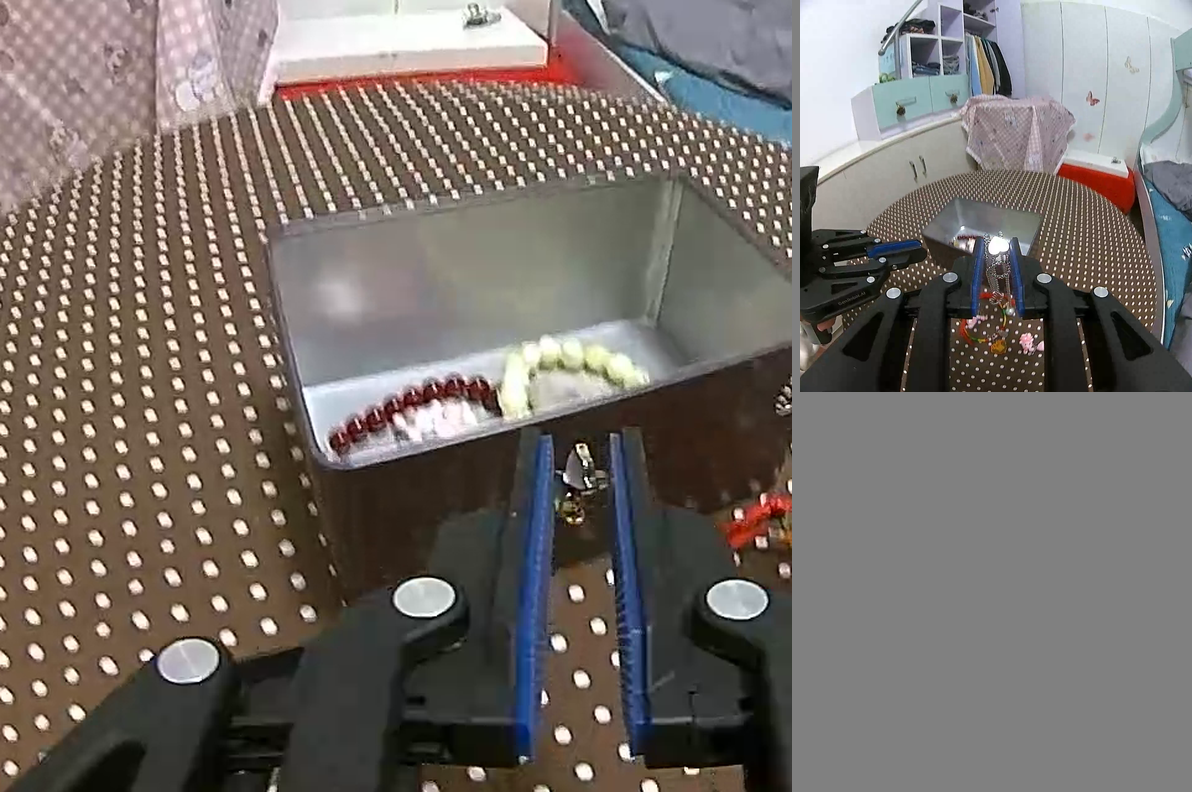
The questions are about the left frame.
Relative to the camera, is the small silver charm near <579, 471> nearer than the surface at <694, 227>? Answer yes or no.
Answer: Yes.
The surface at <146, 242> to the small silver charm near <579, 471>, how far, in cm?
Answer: 27.0 cm.
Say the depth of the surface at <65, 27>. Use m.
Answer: 0.857 m.
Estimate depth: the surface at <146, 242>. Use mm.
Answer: 342 mm.
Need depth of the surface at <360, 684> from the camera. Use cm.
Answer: 7.3 cm.
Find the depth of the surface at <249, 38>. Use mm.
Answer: 1248 mm.
